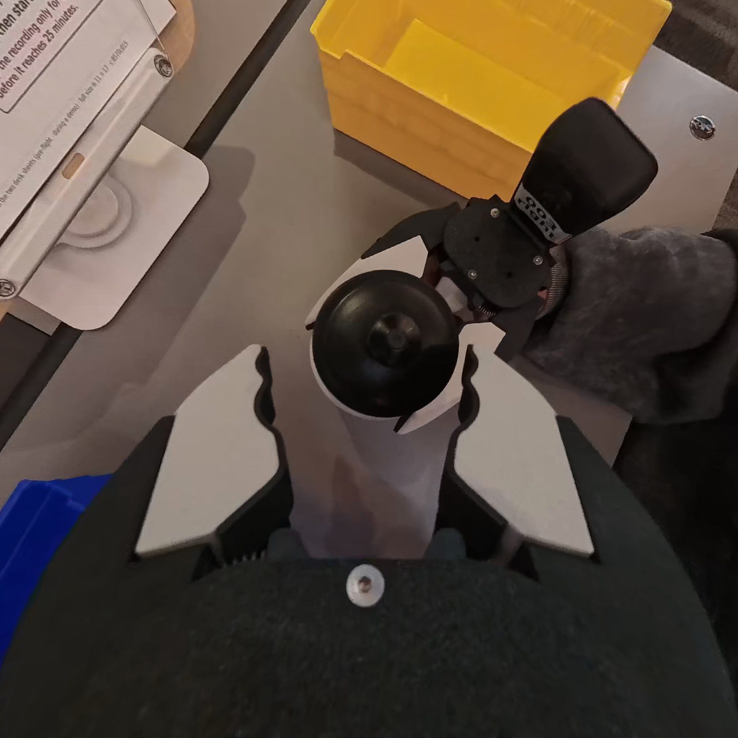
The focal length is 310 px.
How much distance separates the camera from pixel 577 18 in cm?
32.9

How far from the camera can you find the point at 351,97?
1.029 ft

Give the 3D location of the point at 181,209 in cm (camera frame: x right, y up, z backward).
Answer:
(-20.7, 17.6, -34.6)

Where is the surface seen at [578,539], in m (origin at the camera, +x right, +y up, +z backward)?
(0.039, -0.032, -0.059)

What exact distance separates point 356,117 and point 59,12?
233mm

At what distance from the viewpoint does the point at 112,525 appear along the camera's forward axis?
6.1 centimetres

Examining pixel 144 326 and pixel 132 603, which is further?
pixel 144 326

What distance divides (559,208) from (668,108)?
1.552 ft

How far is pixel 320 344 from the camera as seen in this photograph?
134 mm

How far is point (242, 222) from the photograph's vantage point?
0.354 meters

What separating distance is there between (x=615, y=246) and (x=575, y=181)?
0.175 metres

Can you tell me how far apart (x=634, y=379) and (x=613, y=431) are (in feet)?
0.204

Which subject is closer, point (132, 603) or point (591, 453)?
point (132, 603)

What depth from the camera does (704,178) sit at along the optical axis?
0.398 meters

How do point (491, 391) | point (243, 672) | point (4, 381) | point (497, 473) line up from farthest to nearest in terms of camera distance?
point (4, 381)
point (491, 391)
point (497, 473)
point (243, 672)

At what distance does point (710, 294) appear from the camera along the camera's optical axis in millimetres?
285

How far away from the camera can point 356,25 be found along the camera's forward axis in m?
0.316

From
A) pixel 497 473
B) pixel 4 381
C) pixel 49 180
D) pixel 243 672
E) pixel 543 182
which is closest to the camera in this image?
pixel 243 672

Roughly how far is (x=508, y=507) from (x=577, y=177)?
0.129m

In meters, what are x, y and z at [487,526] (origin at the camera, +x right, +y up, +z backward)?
(0.024, -0.032, -0.065)

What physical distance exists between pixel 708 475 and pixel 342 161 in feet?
1.923

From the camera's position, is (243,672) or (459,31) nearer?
(243,672)

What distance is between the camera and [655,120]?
0.402 metres
